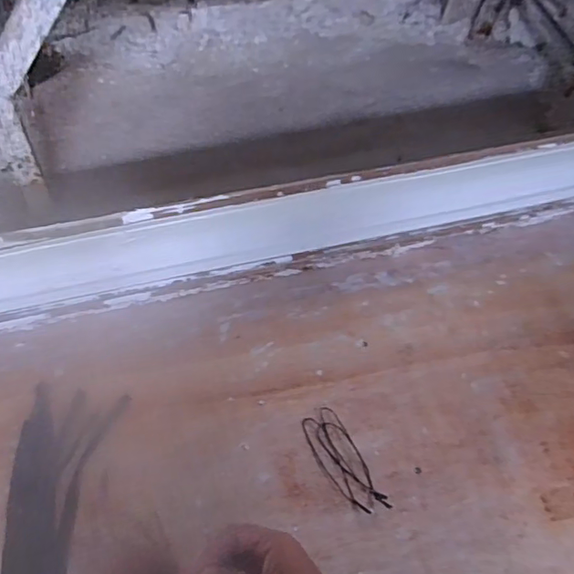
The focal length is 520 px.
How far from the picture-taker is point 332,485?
22.35 inches

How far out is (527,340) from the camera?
72.1cm

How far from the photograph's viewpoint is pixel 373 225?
0.734 meters

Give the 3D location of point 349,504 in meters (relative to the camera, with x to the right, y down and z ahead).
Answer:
(0.067, 0.240, 0.557)

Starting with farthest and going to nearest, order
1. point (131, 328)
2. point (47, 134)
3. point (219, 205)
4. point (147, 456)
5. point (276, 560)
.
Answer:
point (47, 134), point (219, 205), point (131, 328), point (147, 456), point (276, 560)

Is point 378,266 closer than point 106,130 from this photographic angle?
Yes

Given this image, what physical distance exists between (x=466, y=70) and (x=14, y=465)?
2119 mm

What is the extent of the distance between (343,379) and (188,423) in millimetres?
197

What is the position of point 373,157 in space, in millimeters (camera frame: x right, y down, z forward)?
(256, -388, 1821)

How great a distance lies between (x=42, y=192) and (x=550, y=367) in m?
1.466

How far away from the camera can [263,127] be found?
6.885ft

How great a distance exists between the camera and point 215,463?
22.06 inches

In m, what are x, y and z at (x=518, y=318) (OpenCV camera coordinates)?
(0.294, 0.050, 0.737)

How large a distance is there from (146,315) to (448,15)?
2.321 metres

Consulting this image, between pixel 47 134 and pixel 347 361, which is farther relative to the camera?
pixel 47 134

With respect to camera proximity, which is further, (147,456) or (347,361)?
(347,361)

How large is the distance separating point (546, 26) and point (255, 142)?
1.296m

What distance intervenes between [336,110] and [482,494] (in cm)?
179.7

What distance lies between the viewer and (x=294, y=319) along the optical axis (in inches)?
26.72

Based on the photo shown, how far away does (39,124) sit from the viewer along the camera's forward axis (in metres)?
1.851

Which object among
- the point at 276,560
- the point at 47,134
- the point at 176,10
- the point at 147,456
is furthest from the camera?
the point at 176,10

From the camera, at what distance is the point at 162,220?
26.62 inches

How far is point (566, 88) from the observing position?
2.216m
